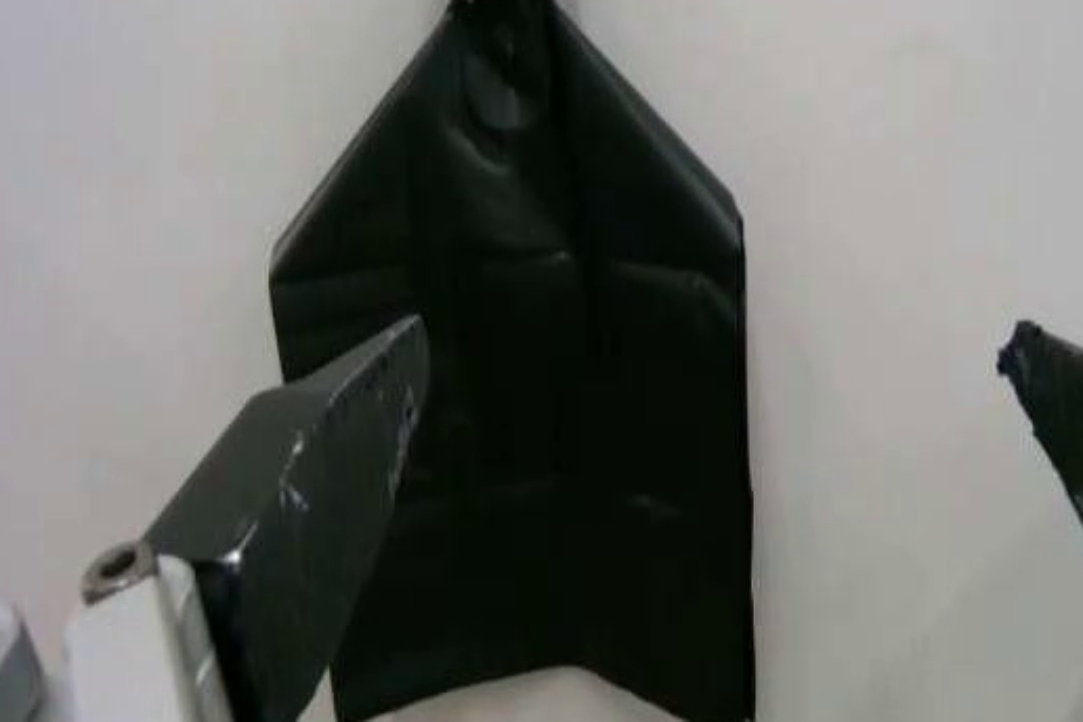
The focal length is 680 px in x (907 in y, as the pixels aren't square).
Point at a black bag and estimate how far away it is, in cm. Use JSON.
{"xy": [515, 202], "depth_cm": 42.7}
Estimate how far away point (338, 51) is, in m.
0.44
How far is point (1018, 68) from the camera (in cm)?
40.5
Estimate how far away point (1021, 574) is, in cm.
46.4
